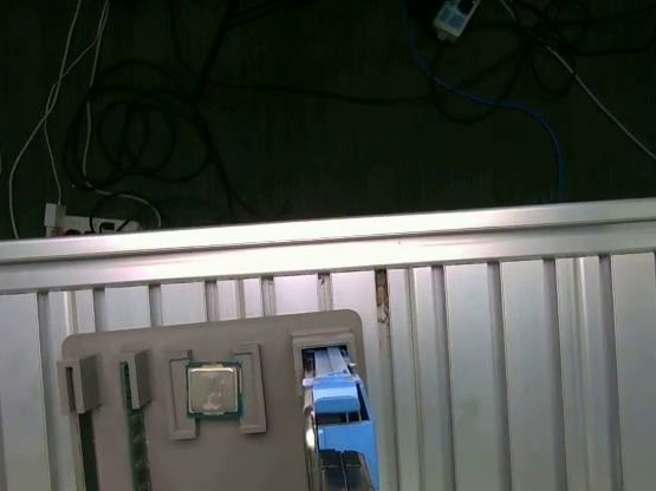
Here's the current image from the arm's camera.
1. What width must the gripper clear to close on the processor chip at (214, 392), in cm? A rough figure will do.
about 4cm
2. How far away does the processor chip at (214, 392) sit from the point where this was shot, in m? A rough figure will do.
about 0.31m
